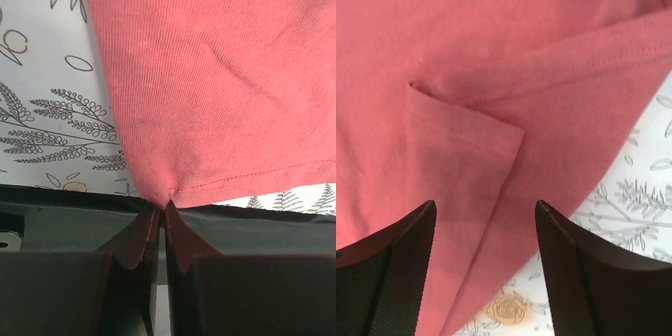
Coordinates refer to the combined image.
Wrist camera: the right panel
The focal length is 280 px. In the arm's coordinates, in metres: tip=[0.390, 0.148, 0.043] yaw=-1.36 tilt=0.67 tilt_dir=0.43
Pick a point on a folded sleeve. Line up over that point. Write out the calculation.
Folded sleeve: pixel (466, 140)
Where the gripper would land: (493, 191)
Error right in the picture: about -0.017 m
Error up in the picture: about 0.032 m
Picture right, in the arm's axes = (cos(yaw), sin(yaw)) = (cos(-1.36), sin(-1.36)) = (0.209, -0.978)
Picture up, in the arm's axes = (-sin(yaw), cos(yaw)) = (0.978, 0.209)
Move = error right * picture right + error up * picture up = -0.017 * (0.209, -0.978) + 0.032 * (0.978, 0.209) = (0.028, 0.023) m
Goal = tip + move = (0.390, 0.148) + (0.028, 0.023) = (0.418, 0.171) m
Distance to move = sqrt(0.028^2 + 0.023^2) = 0.036 m
Lined up before moving (within 0.02 m)? 0.036 >= 0.02, so no
